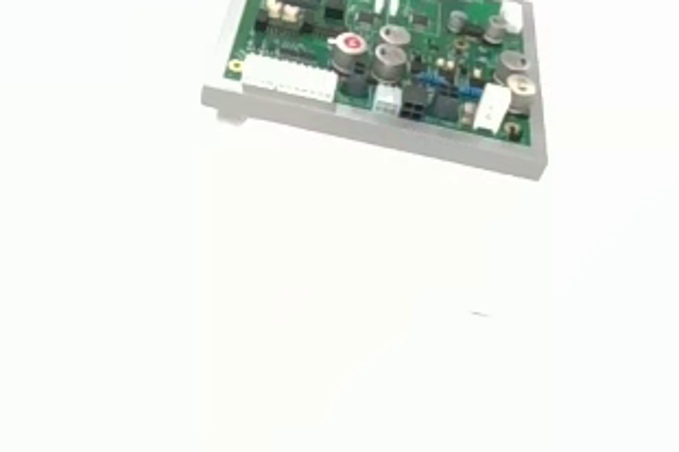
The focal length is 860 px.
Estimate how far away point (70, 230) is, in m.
0.572
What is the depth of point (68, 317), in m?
0.531
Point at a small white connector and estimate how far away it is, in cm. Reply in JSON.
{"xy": [256, 73], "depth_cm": 47.5}
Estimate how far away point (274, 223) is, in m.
0.617
